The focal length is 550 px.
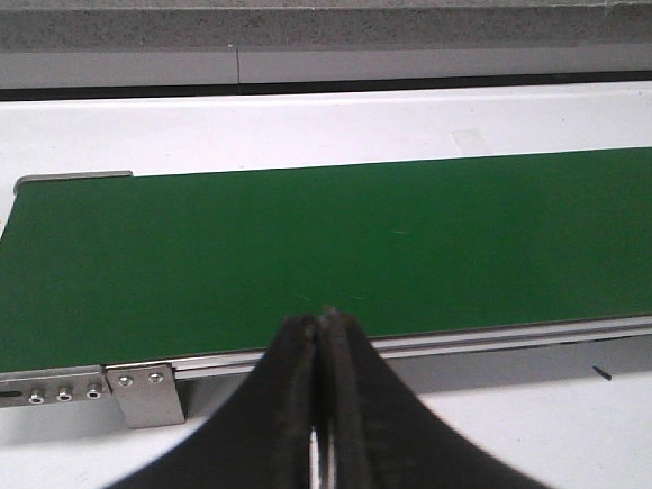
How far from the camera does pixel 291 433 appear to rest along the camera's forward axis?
0.073 m

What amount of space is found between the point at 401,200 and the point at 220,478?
1.096ft

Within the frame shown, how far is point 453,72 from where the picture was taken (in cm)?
59.7

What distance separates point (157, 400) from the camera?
0.318m

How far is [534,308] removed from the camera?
0.328m

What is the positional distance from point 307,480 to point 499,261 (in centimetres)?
30.2

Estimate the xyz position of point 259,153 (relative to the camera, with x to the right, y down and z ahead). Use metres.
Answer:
(-0.064, -0.087, 0.519)

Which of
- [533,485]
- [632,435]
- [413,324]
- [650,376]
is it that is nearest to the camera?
[533,485]

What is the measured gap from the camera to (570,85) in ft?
2.028

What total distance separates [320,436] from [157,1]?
50.4cm

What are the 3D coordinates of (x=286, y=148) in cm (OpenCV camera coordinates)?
(-3.8, -9.2, 52.6)

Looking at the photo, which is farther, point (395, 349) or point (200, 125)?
point (200, 125)

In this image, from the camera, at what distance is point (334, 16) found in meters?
0.520

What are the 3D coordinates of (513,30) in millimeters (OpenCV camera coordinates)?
(188, -215, 554)

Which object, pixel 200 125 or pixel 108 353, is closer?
pixel 108 353

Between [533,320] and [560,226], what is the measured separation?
85 millimetres

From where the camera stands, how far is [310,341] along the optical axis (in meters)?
0.102

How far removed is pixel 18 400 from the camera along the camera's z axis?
0.291 m

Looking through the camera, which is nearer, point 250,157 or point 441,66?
point 250,157

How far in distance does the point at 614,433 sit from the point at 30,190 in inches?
16.17

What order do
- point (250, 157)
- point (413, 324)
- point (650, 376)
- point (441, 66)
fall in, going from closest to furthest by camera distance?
point (413, 324) → point (650, 376) → point (250, 157) → point (441, 66)

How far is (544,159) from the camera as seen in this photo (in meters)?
0.422

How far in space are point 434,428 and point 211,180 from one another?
1.110ft
